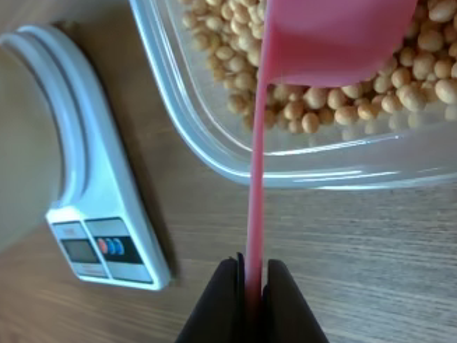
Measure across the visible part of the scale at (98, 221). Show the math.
Actual size ≈ 21.2 cm
Edge pixels: (27, 25), (122, 284)
Size in pixels = √((122 - 27)² + (284 - 25)²) = 276 px
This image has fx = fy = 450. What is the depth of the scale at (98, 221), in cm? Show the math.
Distance from the camera = focal length × actual size / size in pixels = 450 × 21.2 / 276 = 34.6 cm
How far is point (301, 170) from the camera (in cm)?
13.1
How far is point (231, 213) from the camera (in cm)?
26.8
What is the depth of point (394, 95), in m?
0.137
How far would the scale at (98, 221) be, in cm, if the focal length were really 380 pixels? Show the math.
Distance from the camera = focal length × actual size / size in pixels = 380 × 21.2 / 276 = 29.2 cm
